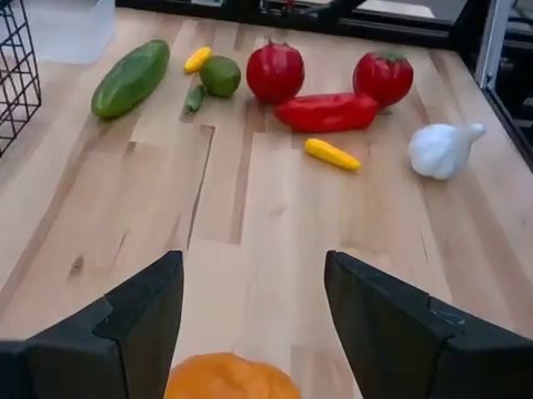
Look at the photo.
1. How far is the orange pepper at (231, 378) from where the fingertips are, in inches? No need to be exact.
Around 5 in.
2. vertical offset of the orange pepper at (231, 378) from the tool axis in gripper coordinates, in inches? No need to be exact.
4 in down.
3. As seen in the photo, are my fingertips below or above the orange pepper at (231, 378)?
Above.
